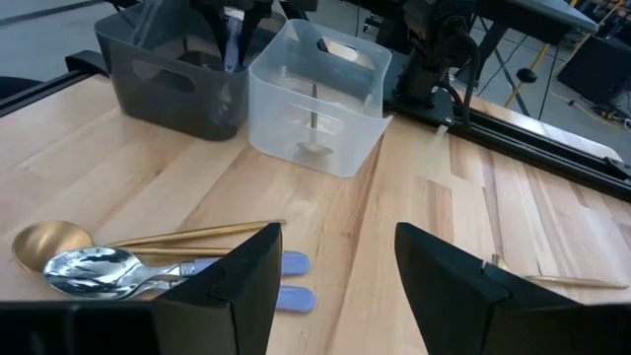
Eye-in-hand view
[request] To close the sideways distance to the gold spoon near (54, 242), should the arm shift left or right as seen by the wrist camera?
[reply] left
[request] If this image is rotated 90 degrees clockwise, would the gold spoon near (54, 242) end up below or above the gripper?
[reply] above
[request] To look directly at the containers near (187, 103), should a person facing the camera head-on turn right or left?
[reply] right
